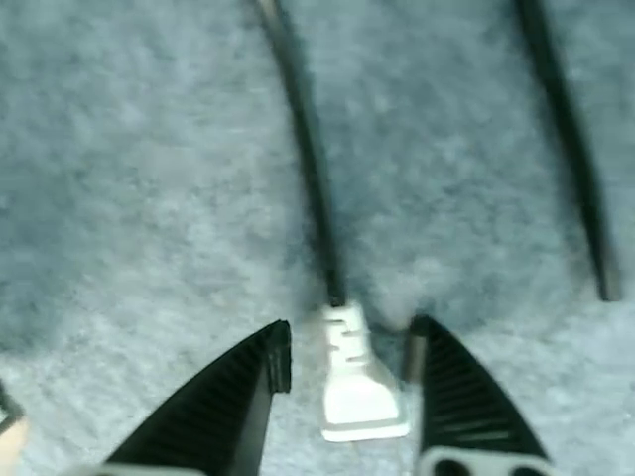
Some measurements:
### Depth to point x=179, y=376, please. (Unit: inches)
roughly 5.2 inches

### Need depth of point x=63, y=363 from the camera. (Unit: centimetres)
roughly 13.5 centimetres

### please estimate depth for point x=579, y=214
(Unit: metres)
roughly 0.095 metres

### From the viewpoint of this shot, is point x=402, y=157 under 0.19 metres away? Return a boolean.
true

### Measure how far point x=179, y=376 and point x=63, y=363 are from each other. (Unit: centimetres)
roughly 3.6 centimetres

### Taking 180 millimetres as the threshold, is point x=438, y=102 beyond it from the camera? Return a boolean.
false

